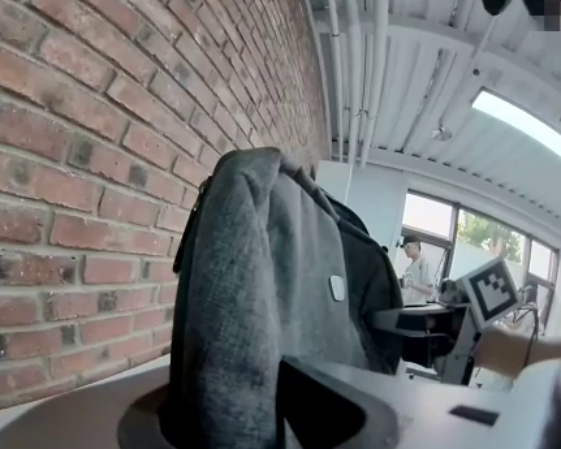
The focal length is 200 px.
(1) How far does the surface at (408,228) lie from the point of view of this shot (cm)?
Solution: 281
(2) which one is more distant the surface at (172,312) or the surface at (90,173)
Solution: surface at (172,312)
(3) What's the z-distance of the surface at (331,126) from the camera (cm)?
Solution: 233
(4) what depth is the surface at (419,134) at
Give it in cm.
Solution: 219
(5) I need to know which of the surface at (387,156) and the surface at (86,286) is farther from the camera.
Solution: surface at (387,156)
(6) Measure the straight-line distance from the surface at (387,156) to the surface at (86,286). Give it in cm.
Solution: 333
